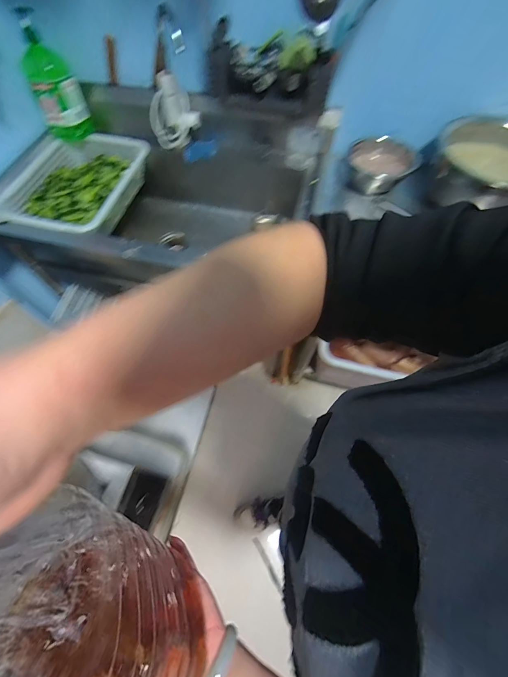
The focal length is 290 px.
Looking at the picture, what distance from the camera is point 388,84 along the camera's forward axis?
664 mm

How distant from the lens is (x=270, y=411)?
5.025 ft

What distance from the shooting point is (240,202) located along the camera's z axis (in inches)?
42.13

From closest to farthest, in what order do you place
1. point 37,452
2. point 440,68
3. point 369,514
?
1. point 37,452
2. point 369,514
3. point 440,68

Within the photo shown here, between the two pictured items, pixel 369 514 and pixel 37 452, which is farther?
pixel 369 514

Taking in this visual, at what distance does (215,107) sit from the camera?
0.90m

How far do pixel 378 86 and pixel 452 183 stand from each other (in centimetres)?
30.2

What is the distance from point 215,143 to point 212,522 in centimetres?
151.0

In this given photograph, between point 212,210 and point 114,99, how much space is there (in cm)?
51.8

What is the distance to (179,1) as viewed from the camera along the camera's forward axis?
691mm

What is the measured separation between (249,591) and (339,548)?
4.203ft

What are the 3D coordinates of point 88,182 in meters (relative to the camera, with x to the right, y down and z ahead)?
(-0.591, -0.554, 0.958)

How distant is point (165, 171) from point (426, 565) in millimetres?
1216

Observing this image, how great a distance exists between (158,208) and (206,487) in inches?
47.80

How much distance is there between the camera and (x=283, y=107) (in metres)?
0.84

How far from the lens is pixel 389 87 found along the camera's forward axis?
26.64 inches

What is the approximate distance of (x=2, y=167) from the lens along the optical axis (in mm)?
899

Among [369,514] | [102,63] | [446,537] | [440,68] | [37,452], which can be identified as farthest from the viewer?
[102,63]

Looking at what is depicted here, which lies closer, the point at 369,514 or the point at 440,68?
the point at 369,514

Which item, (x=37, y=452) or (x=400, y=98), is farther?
(x=400, y=98)

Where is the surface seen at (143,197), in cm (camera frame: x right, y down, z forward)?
(-43.8, -55.9, 107.9)

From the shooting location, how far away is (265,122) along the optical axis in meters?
0.90

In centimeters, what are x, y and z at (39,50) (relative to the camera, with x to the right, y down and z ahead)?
(-69.6, -92.8, 84.2)
